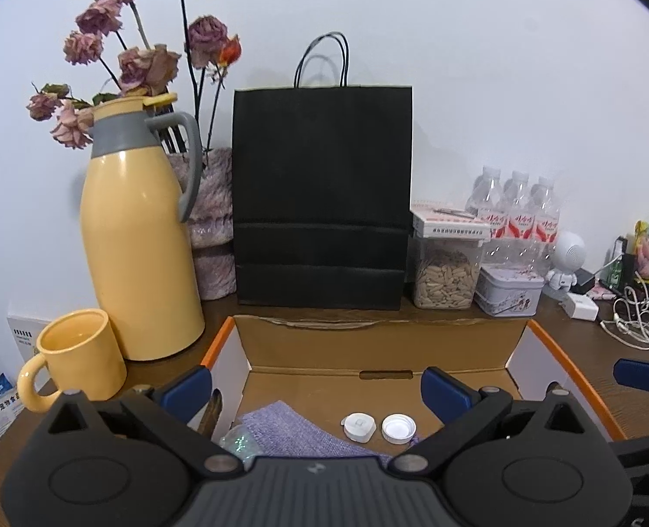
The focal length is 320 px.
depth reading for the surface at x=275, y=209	17.9 in
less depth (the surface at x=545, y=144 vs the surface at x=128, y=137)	the surface at x=128, y=137
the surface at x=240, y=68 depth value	18.8 in
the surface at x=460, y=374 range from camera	12.8 in
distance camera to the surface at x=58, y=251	24.0 in
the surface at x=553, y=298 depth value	20.2 in
